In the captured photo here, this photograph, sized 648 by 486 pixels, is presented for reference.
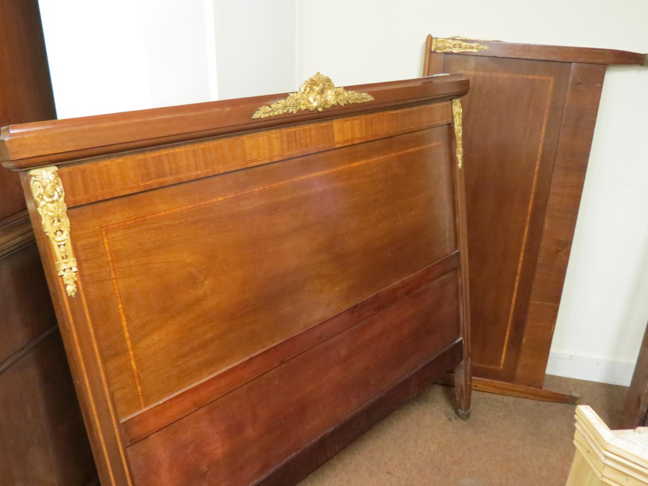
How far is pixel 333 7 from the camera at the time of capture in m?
1.91

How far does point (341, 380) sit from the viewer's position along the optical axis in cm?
144

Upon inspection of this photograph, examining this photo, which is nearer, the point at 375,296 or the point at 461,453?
the point at 375,296

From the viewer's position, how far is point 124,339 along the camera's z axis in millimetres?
946

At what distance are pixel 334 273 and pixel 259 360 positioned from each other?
0.30m

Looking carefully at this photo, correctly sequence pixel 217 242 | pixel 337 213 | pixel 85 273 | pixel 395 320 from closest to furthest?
pixel 85 273 < pixel 217 242 < pixel 337 213 < pixel 395 320

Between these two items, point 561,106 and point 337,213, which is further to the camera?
point 561,106

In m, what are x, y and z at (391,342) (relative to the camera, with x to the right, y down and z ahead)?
(0.21, 0.31, 1.58)

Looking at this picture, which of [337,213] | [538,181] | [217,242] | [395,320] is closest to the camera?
[217,242]

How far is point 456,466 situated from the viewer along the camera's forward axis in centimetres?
178

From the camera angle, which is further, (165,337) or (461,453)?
(461,453)

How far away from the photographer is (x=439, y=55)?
1.80 meters

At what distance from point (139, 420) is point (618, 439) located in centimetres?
83

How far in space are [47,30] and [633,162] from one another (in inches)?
77.6

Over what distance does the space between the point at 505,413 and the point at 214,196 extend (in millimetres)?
1595

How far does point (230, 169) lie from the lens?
3.45 feet

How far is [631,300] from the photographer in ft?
6.98

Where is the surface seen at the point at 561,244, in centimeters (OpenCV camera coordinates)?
(90, 1, 194)

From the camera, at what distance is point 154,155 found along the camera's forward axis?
0.93 metres

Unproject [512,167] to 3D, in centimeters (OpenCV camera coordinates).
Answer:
(69, -28, 188)

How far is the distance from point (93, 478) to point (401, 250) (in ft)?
3.60

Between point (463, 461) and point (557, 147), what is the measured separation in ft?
3.81

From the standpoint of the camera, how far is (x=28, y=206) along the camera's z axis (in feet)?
2.68
